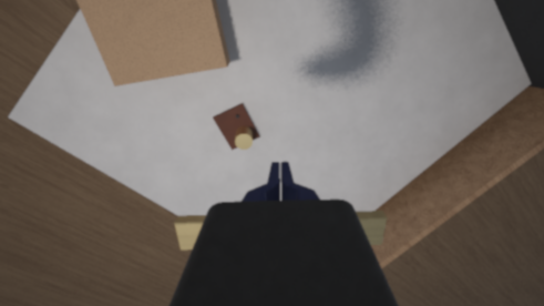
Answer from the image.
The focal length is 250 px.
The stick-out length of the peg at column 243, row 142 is 5 centimetres.
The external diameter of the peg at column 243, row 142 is 4 centimetres.
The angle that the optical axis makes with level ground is 64 deg.
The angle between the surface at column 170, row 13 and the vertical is 90 deg.
